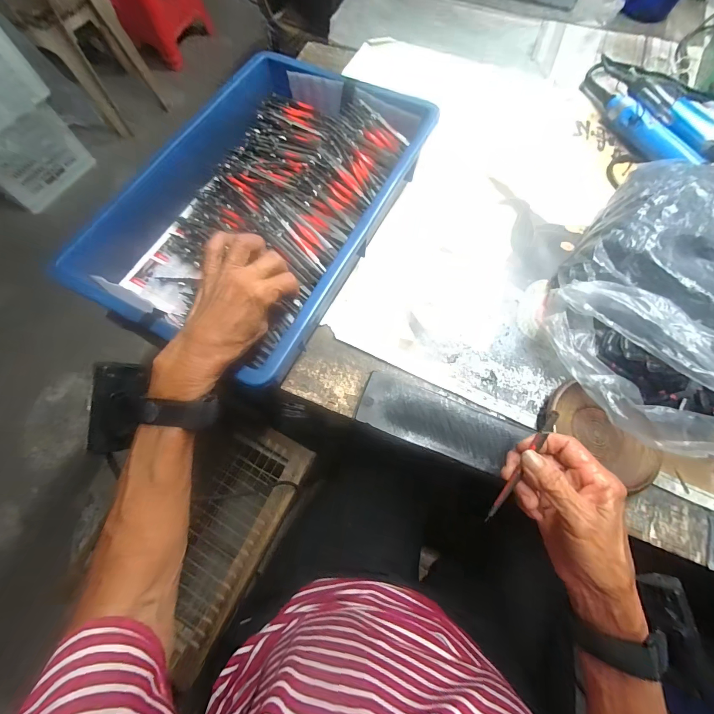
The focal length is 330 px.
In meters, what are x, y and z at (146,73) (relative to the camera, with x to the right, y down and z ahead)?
(-0.894, -1.207, 1.416)

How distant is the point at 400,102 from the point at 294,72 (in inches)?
6.59

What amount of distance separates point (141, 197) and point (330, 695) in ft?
1.756

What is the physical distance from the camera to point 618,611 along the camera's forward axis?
231 millimetres

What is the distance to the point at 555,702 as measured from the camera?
1.106ft

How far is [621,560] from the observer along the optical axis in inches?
9.04

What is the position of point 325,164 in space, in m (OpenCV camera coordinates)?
(-0.039, -0.240, 0.416)

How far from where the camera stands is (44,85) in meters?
1.126

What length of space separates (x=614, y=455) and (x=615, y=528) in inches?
5.54

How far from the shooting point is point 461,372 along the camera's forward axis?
1.265 feet

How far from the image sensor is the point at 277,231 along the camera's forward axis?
1.212 feet

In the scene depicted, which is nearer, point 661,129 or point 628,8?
point 661,129

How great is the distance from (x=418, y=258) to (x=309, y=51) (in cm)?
48.0

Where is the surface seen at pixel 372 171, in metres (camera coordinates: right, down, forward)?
(0.019, -0.236, 0.423)

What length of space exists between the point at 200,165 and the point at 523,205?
0.464m

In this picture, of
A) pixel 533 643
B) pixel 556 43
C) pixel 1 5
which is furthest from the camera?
pixel 1 5

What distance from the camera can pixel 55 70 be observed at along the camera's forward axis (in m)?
1.191

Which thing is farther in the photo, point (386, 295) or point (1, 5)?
point (1, 5)

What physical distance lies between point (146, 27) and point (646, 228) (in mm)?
2068

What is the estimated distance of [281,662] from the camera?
249 mm

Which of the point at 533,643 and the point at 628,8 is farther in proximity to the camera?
the point at 628,8

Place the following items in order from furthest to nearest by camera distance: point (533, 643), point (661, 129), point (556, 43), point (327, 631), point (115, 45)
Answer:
1. point (115, 45)
2. point (556, 43)
3. point (661, 129)
4. point (533, 643)
5. point (327, 631)

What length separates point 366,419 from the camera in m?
0.356
